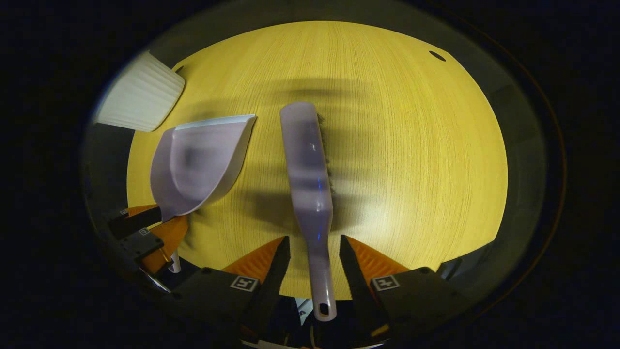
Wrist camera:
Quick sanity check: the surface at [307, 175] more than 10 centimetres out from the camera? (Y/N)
Y
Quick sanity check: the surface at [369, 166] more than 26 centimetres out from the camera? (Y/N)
N
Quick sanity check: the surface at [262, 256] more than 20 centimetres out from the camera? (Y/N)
N
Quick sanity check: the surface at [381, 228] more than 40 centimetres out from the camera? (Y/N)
N
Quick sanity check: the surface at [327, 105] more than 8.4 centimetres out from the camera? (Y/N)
Y
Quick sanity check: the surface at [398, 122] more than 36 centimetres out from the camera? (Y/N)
N
